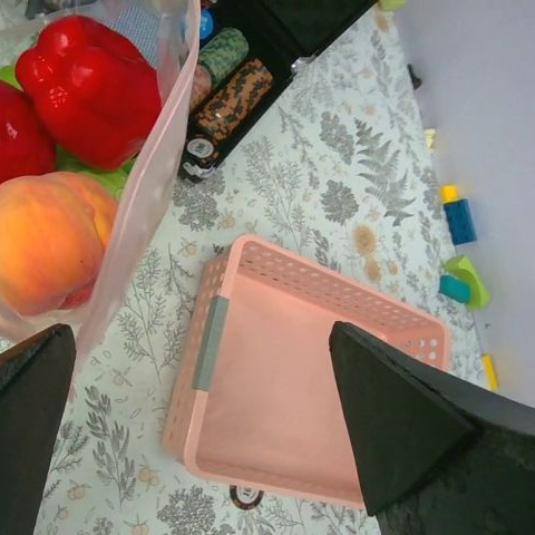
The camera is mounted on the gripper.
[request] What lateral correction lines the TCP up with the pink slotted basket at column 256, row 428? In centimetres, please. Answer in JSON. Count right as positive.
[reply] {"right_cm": 6}
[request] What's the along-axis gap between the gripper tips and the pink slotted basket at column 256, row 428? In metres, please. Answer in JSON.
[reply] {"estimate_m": 0.11}
